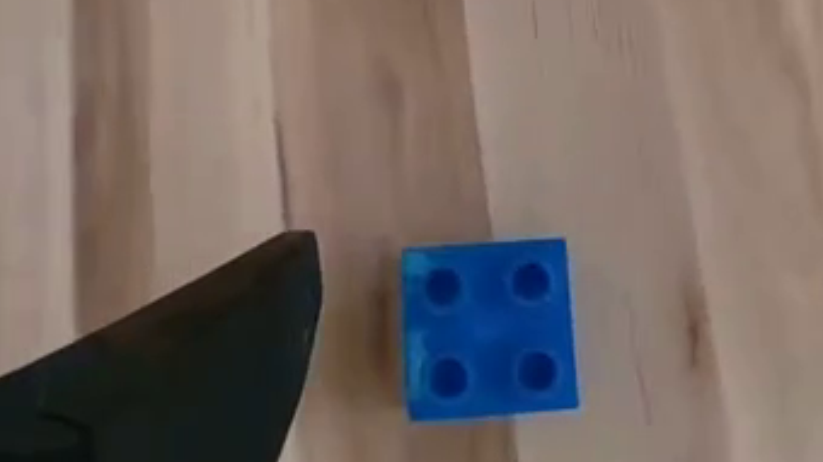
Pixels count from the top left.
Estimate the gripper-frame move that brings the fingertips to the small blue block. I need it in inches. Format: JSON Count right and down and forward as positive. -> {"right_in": -0.6, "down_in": 1.1, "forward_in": 1.0}
